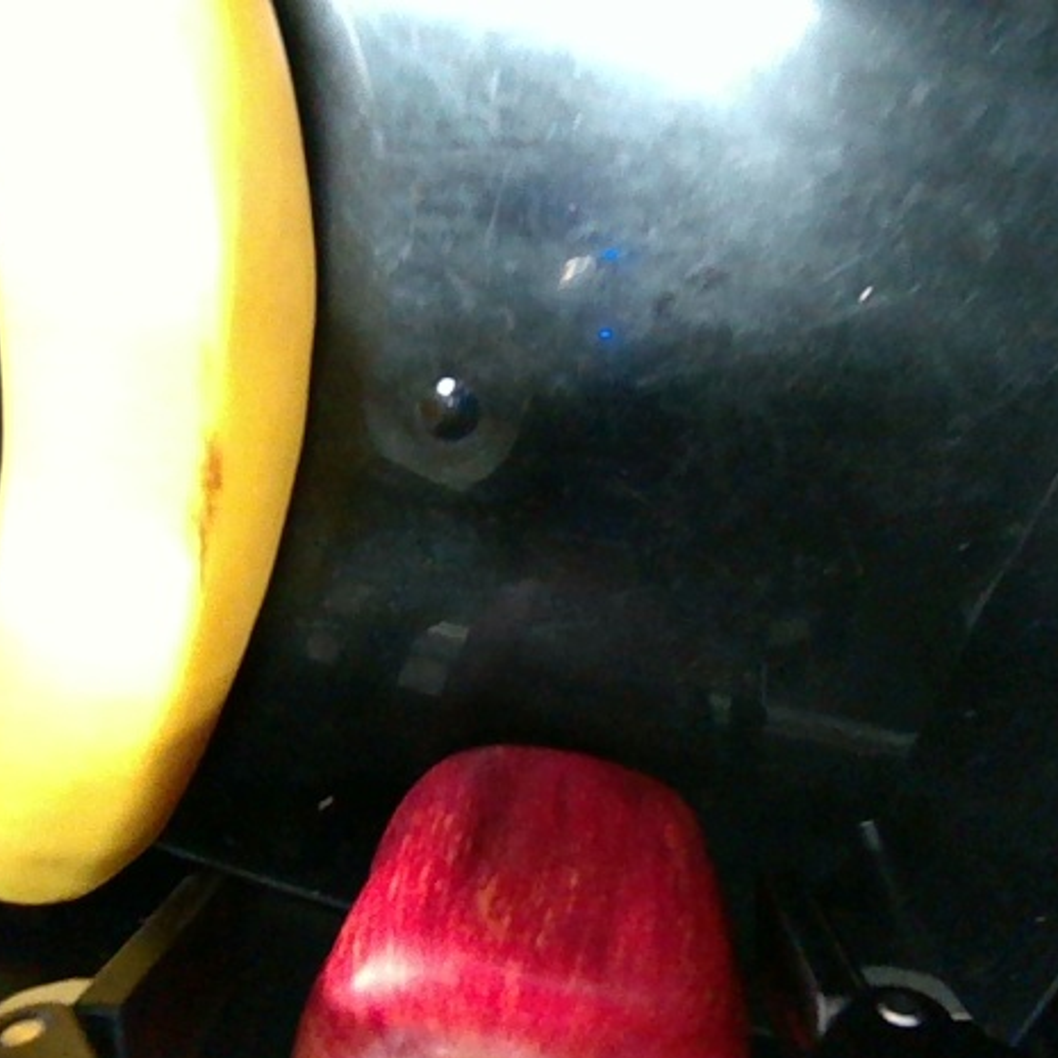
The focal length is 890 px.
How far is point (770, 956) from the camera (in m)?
0.139
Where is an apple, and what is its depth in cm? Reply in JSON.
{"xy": [533, 945], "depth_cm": 11.4}
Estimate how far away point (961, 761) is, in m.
0.157
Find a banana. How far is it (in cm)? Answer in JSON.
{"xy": [128, 126], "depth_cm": 10.1}
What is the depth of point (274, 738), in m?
0.168
